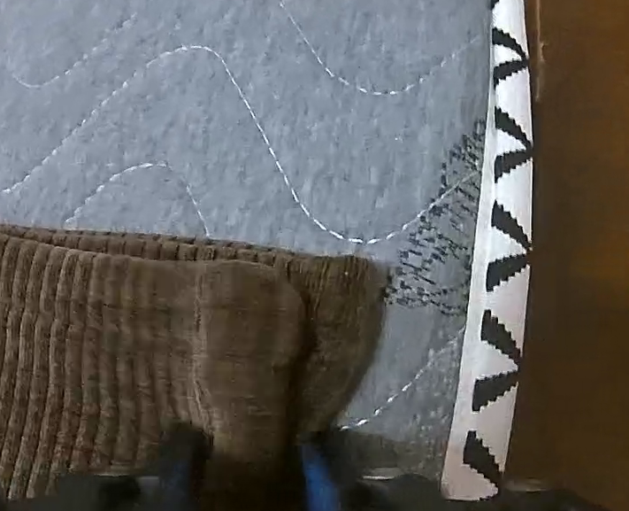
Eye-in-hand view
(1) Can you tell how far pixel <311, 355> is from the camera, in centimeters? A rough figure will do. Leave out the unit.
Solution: 15
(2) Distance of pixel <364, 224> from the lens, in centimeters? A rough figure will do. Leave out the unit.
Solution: 17
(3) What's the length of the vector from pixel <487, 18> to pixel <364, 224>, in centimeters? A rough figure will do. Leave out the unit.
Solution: 8
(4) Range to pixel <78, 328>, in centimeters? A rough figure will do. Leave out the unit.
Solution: 17
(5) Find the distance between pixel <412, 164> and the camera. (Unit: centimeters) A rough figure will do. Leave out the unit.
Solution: 18
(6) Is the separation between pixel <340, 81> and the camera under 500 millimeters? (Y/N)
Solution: Y
